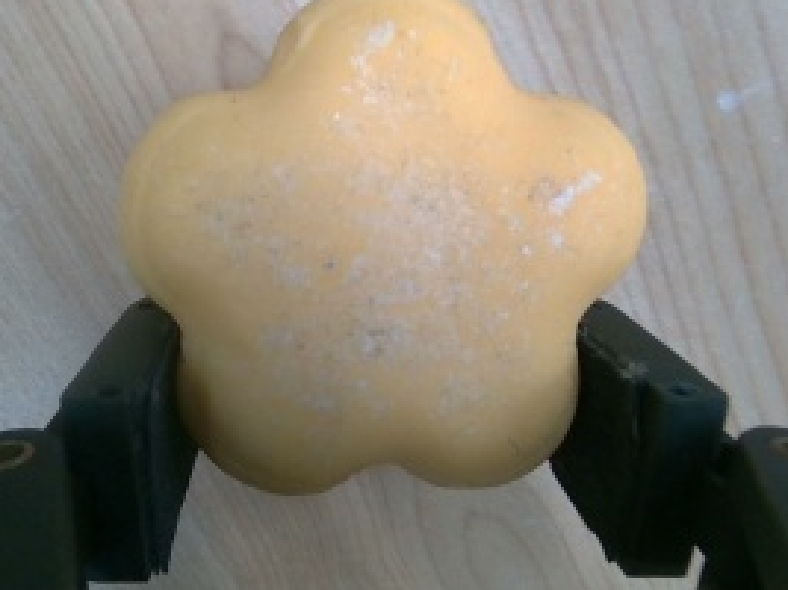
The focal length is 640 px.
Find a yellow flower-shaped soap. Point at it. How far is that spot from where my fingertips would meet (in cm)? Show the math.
Where the fingertips would meet: pixel (380, 352), depth ≈ 11.2 cm
Yellow flower-shaped soap: pixel (385, 207), depth ≈ 7.1 cm
Ahead = object depth − fingertip depth = 7.1 − 11.2 = -4.1 cm
Right of the fingertips ≈ -0.3 cm
Down from the fingertips ≈ -1.8 cm
Distance = √(ahead² + right² + down²) = √((-4.1)² + (-0.3)² + (-1.8)²) = 4.5 cm
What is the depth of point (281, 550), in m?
0.12
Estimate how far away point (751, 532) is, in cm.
6.1
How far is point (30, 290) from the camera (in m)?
0.11
